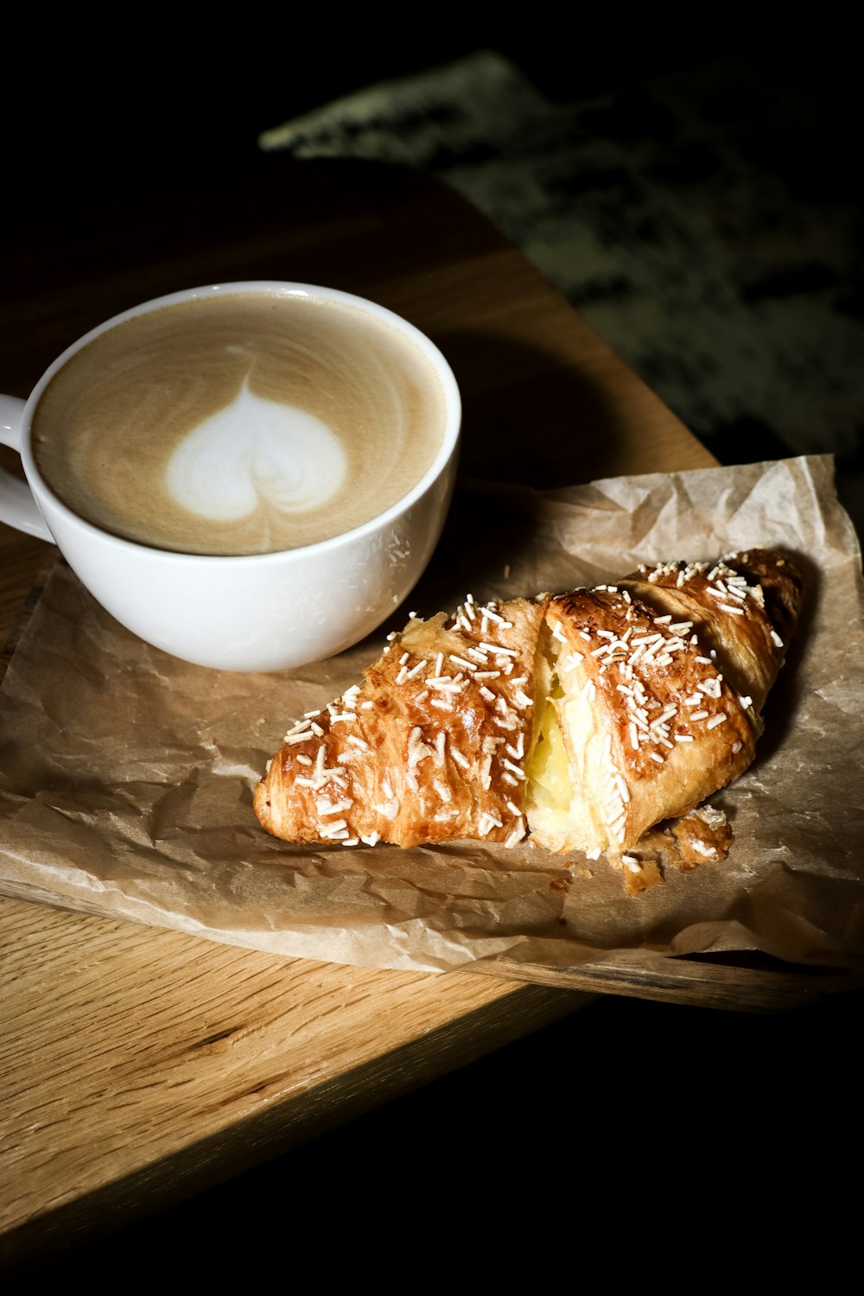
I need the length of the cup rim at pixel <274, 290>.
0.11 m

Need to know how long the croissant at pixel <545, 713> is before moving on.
0.13 m

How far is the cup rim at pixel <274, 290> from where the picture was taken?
0.45 m

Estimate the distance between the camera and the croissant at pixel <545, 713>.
0.43 m

